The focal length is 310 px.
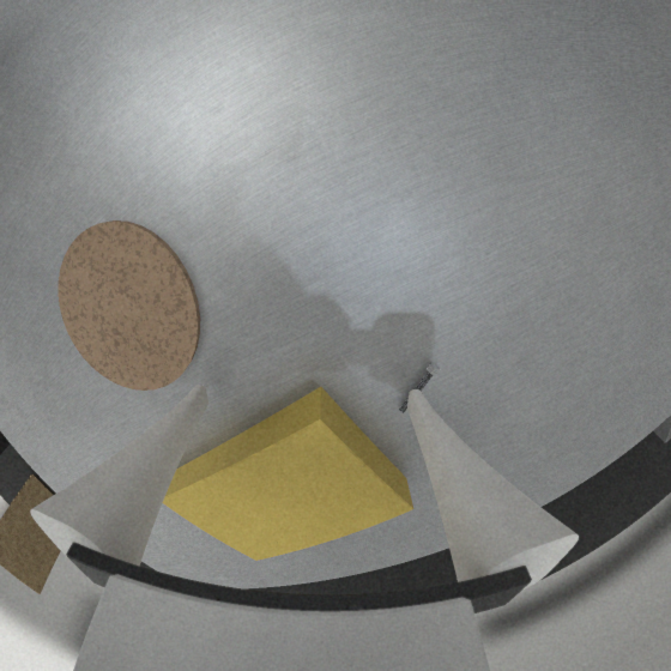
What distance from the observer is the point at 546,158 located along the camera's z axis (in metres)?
0.114

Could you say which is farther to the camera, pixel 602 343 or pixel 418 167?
pixel 602 343

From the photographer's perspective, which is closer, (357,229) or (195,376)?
(357,229)

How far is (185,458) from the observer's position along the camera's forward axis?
0.190m

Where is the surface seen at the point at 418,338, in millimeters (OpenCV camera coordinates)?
(42, 2, 154)

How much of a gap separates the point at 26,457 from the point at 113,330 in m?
0.263

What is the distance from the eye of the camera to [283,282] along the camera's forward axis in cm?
14.0

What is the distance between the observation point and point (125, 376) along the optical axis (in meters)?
0.156

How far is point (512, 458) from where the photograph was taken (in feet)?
0.650

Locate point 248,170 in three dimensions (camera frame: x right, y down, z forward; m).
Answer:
(-0.037, -0.070, 0.118)

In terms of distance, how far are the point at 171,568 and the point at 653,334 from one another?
56.4cm

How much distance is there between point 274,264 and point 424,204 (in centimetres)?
7.2

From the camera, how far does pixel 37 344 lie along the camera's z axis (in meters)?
0.150

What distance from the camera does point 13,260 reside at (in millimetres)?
124

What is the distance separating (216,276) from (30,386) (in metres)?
0.203

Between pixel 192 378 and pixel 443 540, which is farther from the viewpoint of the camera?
pixel 443 540

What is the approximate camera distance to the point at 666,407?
7.74 inches
